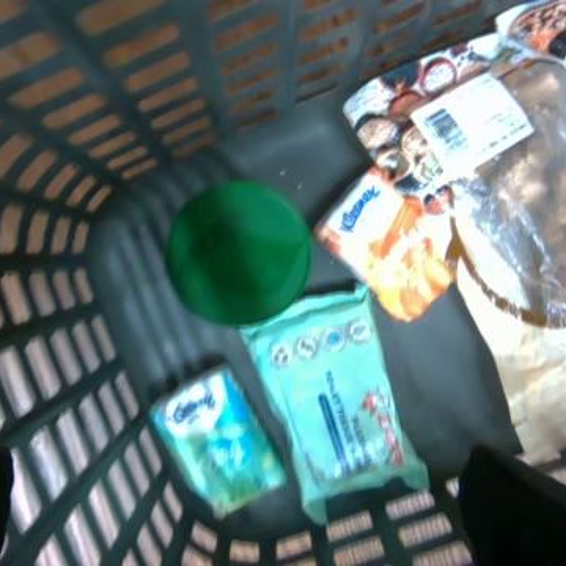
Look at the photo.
How far is the teal wipes pack located at (332, 395) from where the picture was taken? Answer: 28.6 cm.
How far is the green round lid from where the picture was taken? Answer: 22.5 cm.
How far is the small blue-green pack located at (217, 436) from where the picture was taken? Answer: 28.9 cm.
How far is the barcode label from where the picture was taken? Answer: 25.4 cm.
How far is the orange tissue pack located at (385, 242) from where the picture was taken? Answer: 27.3 cm.
Edge to edge, how wide is the barcode label? Answer: 5.0 cm.
Teleop here, how wide is the green round lid so I can set the jaws? Answer: 6.4 cm.
How much length does the small blue-green pack located at (217, 436) have? Answer: 7.6 cm.
